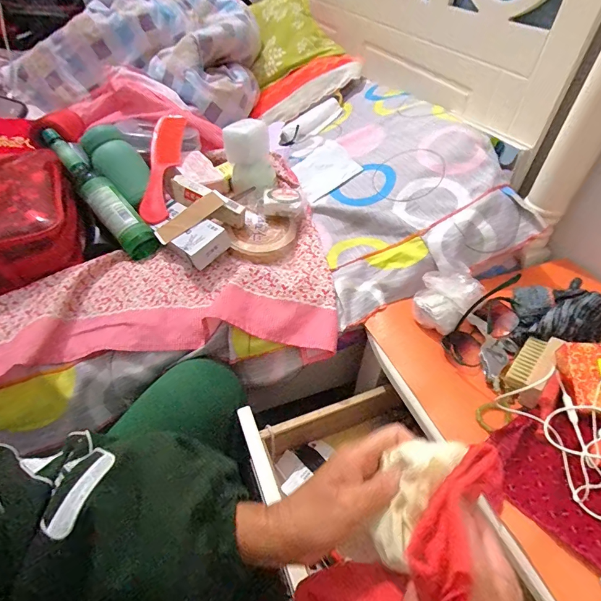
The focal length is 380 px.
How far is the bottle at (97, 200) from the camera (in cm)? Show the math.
Endpoints: (43, 130), (151, 255)
Actual size ≈ 24.4 cm
Apparent size = √((151 - 43)² + (255 - 130)²) = 165 px
Distance from the camera = focal length × actual size / apparent size = 380 × 24.4 / 165 = 56.2 cm
